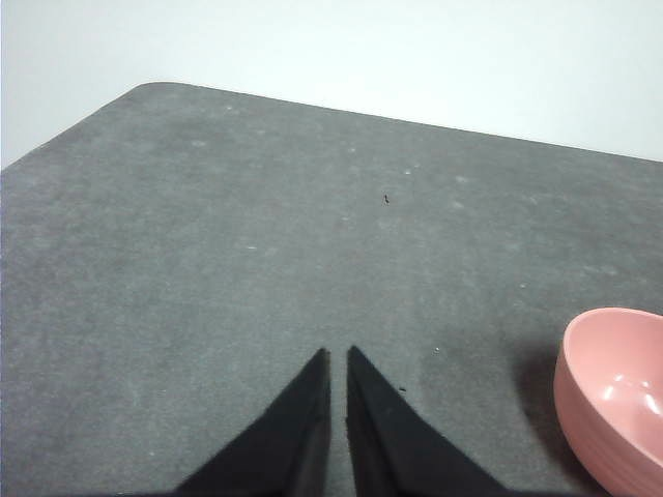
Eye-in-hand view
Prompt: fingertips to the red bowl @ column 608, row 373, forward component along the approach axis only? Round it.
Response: 13 cm

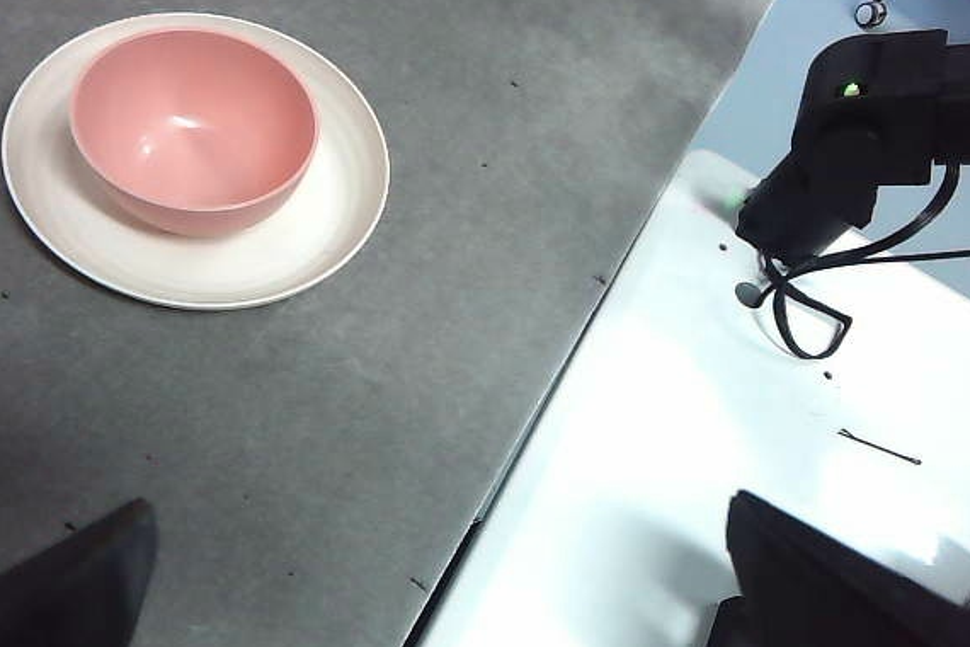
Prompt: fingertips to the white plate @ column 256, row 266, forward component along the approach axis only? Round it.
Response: 30 cm

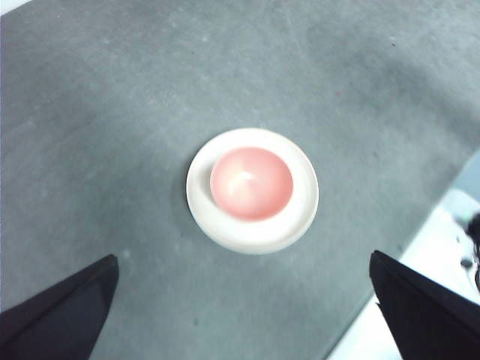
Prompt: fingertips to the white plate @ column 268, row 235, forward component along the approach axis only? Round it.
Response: 34 cm

